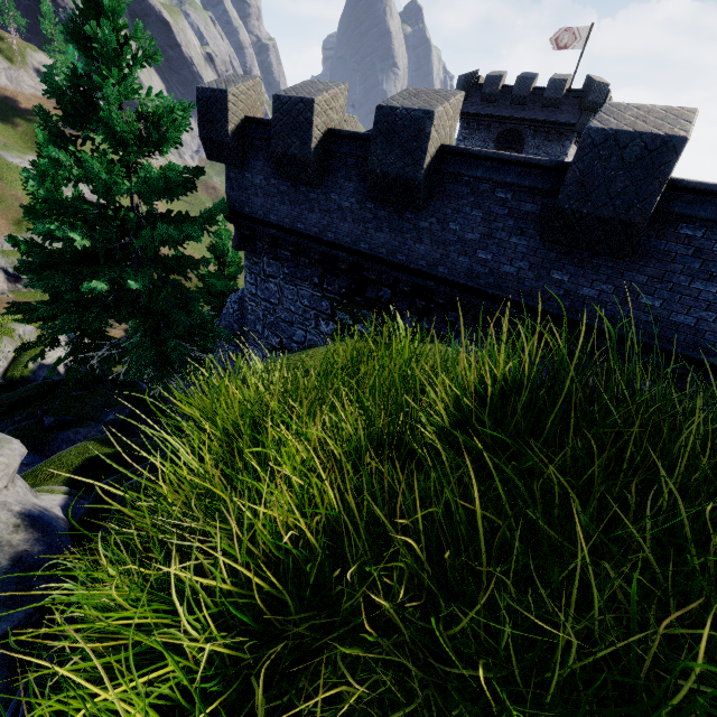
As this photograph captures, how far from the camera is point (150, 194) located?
929 centimetres

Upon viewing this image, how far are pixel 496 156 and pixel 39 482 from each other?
1037 cm

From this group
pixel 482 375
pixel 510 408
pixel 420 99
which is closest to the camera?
pixel 510 408

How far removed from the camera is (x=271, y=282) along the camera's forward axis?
12391 millimetres

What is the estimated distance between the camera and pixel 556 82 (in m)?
27.6

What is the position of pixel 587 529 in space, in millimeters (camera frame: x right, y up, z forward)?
(894, -666, 1398)

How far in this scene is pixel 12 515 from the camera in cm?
332

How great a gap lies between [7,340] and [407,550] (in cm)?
2889

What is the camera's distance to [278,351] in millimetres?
13461

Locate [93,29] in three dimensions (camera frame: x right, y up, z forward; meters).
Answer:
(-5.61, 6.96, 7.59)

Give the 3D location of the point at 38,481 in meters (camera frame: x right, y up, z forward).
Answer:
(-5.73, -2.20, 6.43)

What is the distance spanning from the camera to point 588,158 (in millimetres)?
5754

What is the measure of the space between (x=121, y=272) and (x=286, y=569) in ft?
33.8

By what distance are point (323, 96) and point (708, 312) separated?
8756 millimetres

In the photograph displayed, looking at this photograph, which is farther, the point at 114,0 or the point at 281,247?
the point at 281,247

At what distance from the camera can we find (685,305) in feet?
20.0

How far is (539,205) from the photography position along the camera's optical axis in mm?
6789

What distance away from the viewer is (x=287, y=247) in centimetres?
1092

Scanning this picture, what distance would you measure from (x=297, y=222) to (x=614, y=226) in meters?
7.54

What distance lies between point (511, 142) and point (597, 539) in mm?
39025

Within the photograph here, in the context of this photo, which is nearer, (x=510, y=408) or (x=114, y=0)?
(x=510, y=408)

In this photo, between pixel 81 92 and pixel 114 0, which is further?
pixel 81 92

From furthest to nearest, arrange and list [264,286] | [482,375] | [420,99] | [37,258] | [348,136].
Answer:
[264,286], [37,258], [348,136], [420,99], [482,375]
